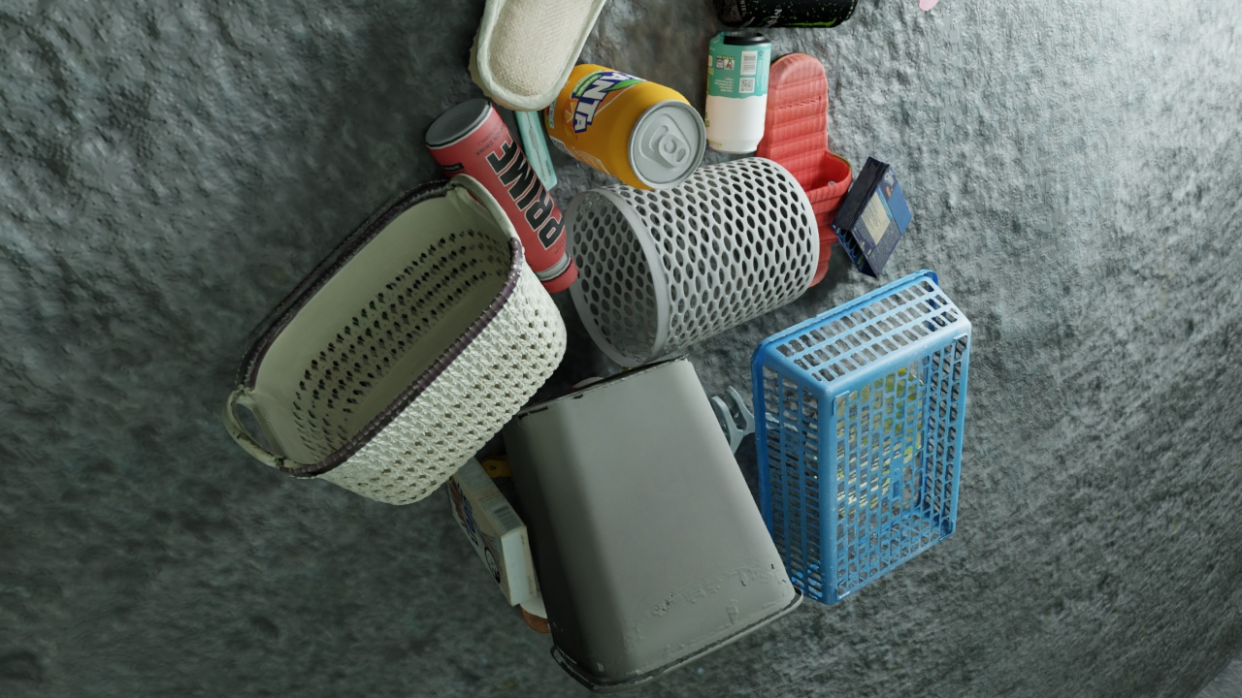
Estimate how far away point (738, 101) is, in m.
0.785
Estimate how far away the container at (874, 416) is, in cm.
101.1
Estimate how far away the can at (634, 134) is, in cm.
71.7
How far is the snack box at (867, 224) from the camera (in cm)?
94.9
